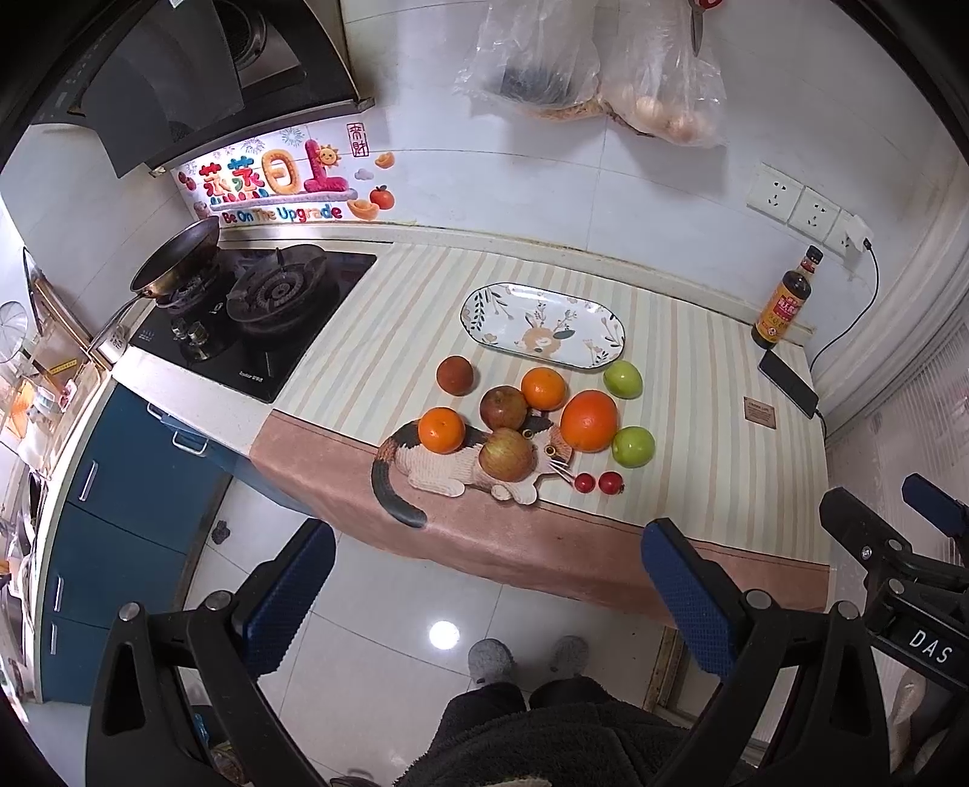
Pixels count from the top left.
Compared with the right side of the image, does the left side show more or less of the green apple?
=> less
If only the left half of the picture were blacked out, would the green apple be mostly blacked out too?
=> no
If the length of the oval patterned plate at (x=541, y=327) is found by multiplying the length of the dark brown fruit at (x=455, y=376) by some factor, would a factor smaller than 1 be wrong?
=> yes
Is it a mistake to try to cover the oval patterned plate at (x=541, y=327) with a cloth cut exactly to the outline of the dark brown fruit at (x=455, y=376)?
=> yes
